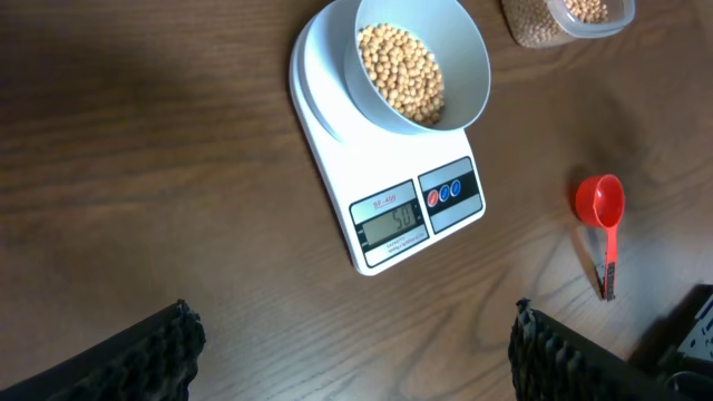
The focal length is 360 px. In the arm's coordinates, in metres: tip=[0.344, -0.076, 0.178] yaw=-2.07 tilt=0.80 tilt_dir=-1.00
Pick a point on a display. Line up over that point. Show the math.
Display: pixel (397, 218)
Where the gripper would land: (240, 296)
Gap right in the image ≈ 0.121 m
Gap up in the image ≈ 0.065 m
Image right, in the arm's axes = (cos(yaw), sin(yaw)) = (cos(-2.07), sin(-2.07)) = (-0.479, -0.878)
Image up, in the arm's axes = (-sin(yaw), cos(yaw)) = (0.878, -0.479)
Move = gap right × image right + gap up × image up = 0.121 × (-0.479, -0.878) + 0.065 × (0.878, -0.479) = (-0.001, -0.137) m
Target = tip + move = (0.344, -0.076) + (-0.001, -0.137) = (0.343, -0.213) m
Length of the move = √((-0.001)² + (-0.137)²) = 0.137 m
Lined up already (within 0.02 m)? 0.137 ≥ 0.02, so no
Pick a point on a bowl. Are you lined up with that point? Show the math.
Bowl: pixel (437, 20)
Where the gripper would land: (240, 296)
Gap right in the image ≈ 0.127 m
Gap up in the image ≈ 0.223 m
Image right, in the arm's axes = (cos(yaw), sin(yaw)) = (cos(-2.07), sin(-2.07)) = (-0.479, -0.878)
Image up, in the arm's axes = (-sin(yaw), cos(yaw)) = (0.878, -0.479)
Move = gap right × image right + gap up × image up = 0.127 × (-0.479, -0.878) + 0.223 × (0.878, -0.479) = (0.135, -0.218) m
Target = tip + move = (0.344, -0.076) + (0.135, -0.218) = (0.479, -0.294) m
Length of the move = √(0.135² + (-0.218)²) = 0.256 m
Lined up (within 0.02 m)? 0.256 ≥ 0.02, so no
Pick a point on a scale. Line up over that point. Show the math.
Scale: pixel (402, 179)
Where the gripper would land: (240, 296)
Gap right in the image ≈ 0.124 m
Gap up in the image ≈ 0.098 m
Image right, in the arm's axes = (cos(yaw), sin(yaw)) = (cos(-2.07), sin(-2.07)) = (-0.479, -0.878)
Image up, in the arm's axes = (-sin(yaw), cos(yaw)) = (0.878, -0.479)
Move = gap right × image right + gap up × image up = 0.124 × (-0.479, -0.878) + 0.098 × (0.878, -0.479) = (0.027, -0.156) m
Target = tip + move = (0.344, -0.076) + (0.027, -0.156) = (0.371, -0.232) m
Length of the move = √(0.027² + (-0.156)²) = 0.158 m
Lined up already (within 0.02 m)? 0.158 ≥ 0.02, so no
